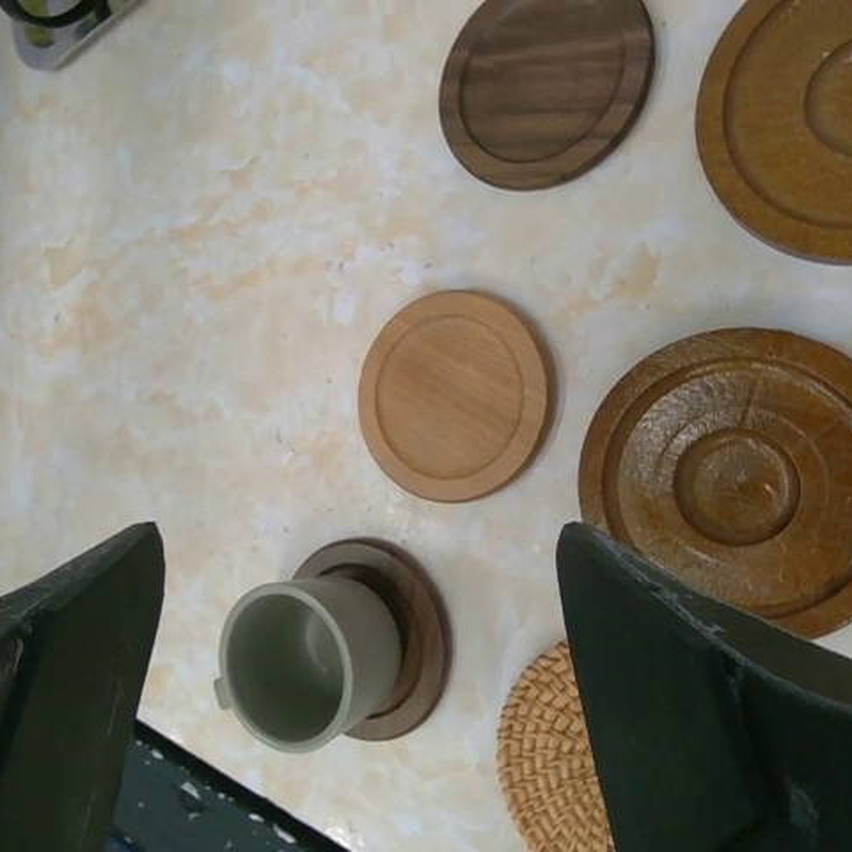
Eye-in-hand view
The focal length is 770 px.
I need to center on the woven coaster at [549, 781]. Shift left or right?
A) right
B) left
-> A)
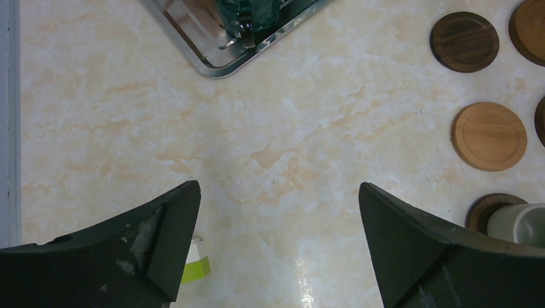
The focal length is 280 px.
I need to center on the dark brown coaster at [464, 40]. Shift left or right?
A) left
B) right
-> B)
